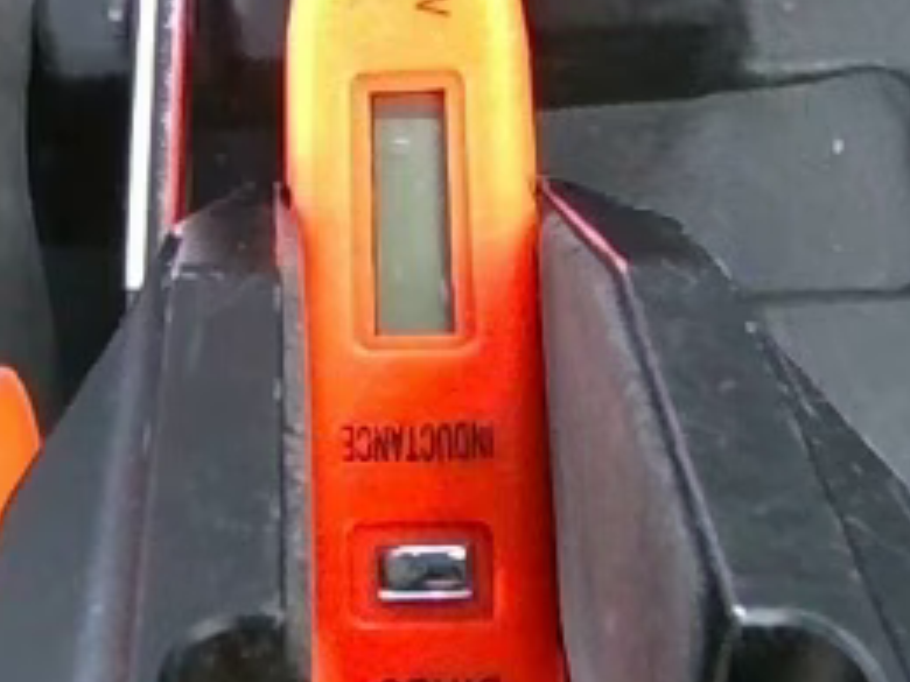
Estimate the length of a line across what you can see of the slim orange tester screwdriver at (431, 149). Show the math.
True size: about 1.7 cm
Edge pixels: (287, 154), (532, 147)
Apparent size = sqrt((532 - 287)^2 + (154 - 147)^2) = 245 px
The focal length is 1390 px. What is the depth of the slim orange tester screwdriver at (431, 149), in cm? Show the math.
Depth = focal length * true size / apparent size = 1390 * 1.7 / 245 = 9.6 cm
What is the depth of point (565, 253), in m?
0.087
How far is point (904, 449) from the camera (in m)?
0.107
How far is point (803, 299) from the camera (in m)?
0.112
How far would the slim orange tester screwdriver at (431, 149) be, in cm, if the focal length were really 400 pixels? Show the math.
Depth = focal length * true size / apparent size = 400 * 1.7 / 245 = 2.8 cm
